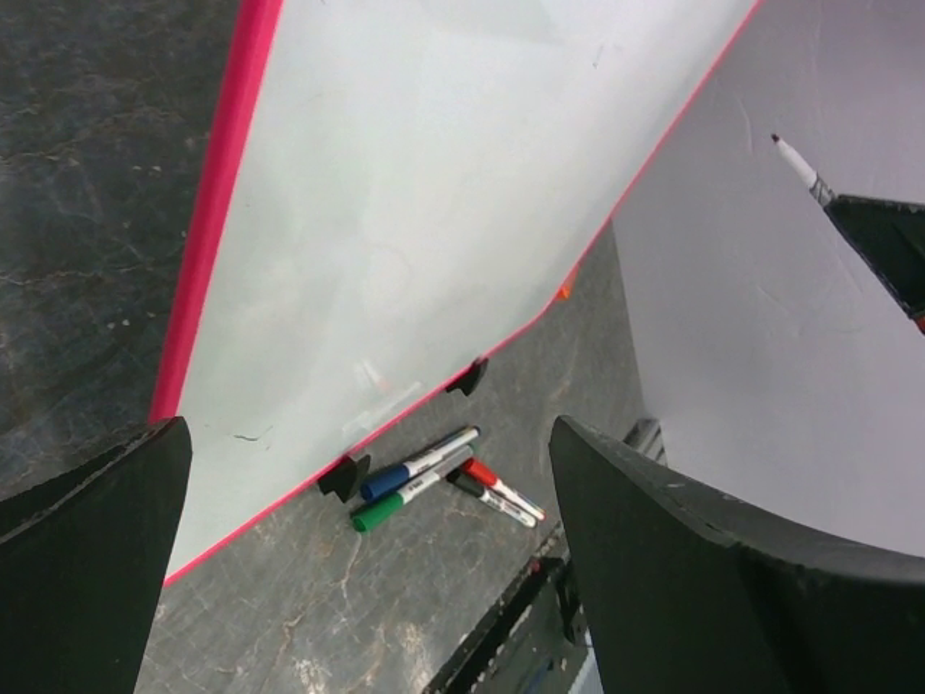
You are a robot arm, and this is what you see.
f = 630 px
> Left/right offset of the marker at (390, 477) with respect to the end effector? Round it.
1 centimeter to the right
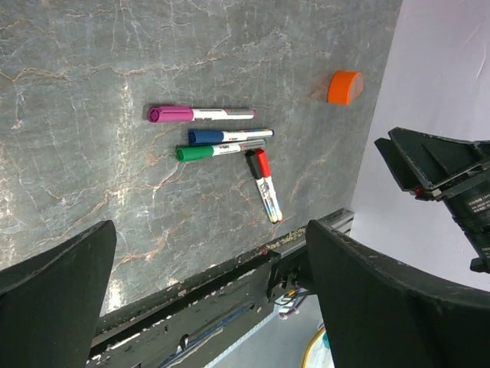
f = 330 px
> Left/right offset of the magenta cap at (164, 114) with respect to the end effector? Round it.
4 centimeters to the left
